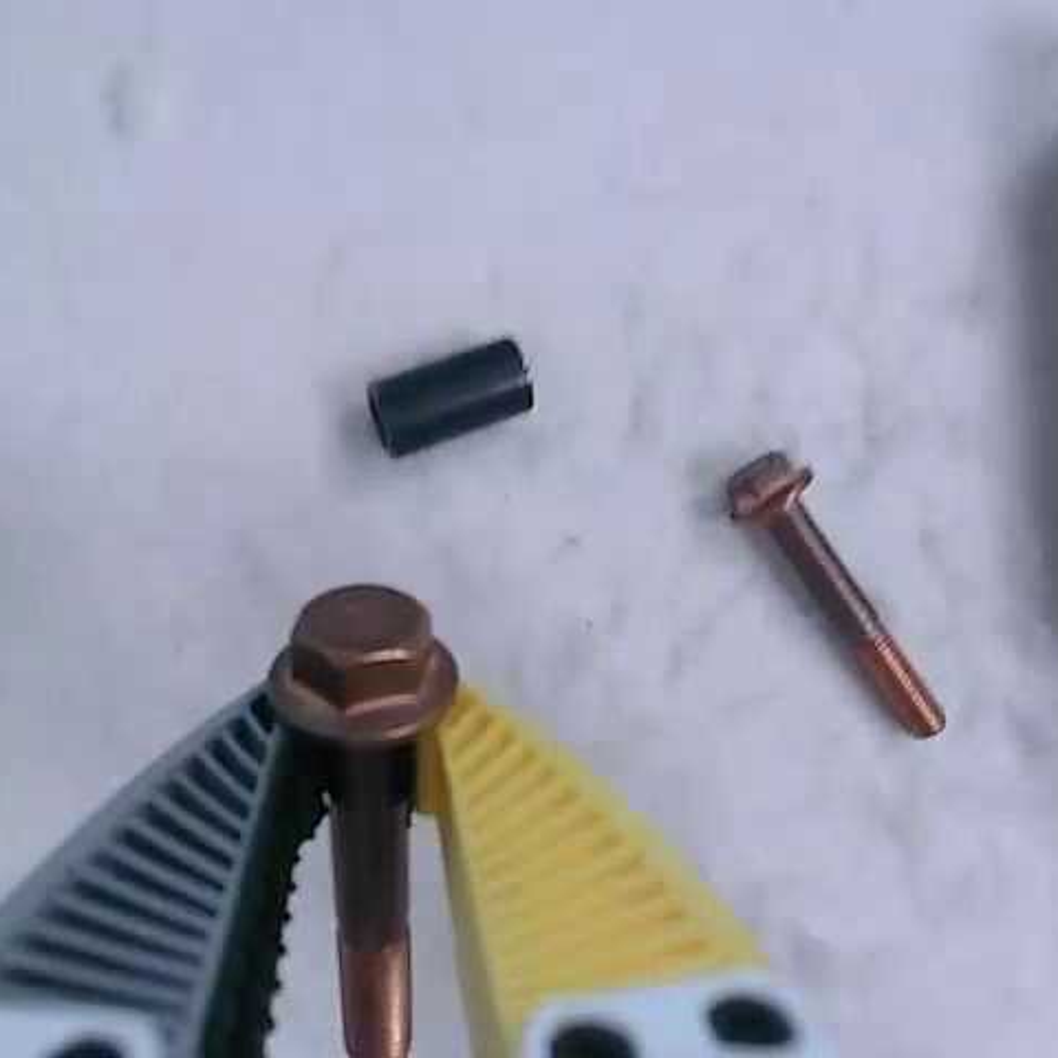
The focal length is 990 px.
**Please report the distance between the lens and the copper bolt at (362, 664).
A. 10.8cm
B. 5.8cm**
A. 10.8cm

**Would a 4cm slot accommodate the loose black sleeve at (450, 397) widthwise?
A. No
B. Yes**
B. Yes

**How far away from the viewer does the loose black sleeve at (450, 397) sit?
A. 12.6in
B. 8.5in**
B. 8.5in

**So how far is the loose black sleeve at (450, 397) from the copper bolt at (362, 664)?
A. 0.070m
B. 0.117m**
B. 0.117m

